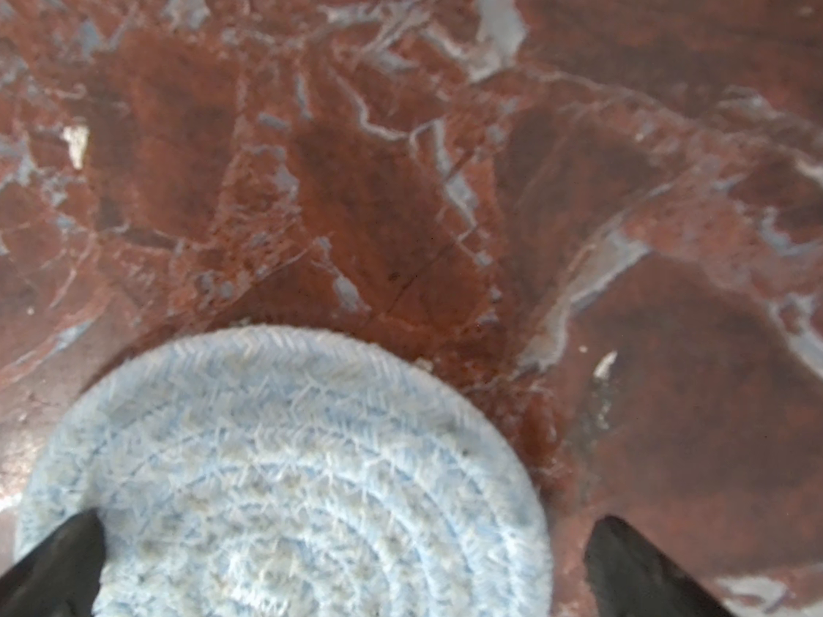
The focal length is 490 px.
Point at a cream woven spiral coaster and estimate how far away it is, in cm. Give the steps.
Position in the image: (315, 500)
Opposite edges: (20, 509), (540, 509)
Apparent size = 540 - 20 = 520 px
True size ≈ 10.0 cm
Distance = focal length × true size / apparent size = 490 × 10.0 / 520 = 9.4 cm
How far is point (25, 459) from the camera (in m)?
0.099
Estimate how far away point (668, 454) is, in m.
0.099
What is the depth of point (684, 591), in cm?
7.2
